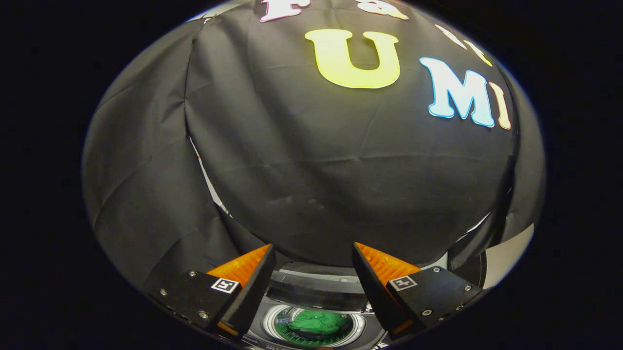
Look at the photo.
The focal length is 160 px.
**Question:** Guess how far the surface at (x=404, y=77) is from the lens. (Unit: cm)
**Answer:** The surface at (x=404, y=77) sits about 35.8 centimetres away.

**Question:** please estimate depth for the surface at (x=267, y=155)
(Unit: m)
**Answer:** The camera is 0.526 metres from the surface at (x=267, y=155).

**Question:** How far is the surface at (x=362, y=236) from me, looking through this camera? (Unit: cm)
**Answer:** That's 73.5 centimetres.

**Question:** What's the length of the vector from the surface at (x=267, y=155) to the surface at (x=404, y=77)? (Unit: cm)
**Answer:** They're about 57.9 centimetres apart.

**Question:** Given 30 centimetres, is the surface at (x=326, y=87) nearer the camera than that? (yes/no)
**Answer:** no

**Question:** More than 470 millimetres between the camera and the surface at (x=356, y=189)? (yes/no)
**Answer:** yes

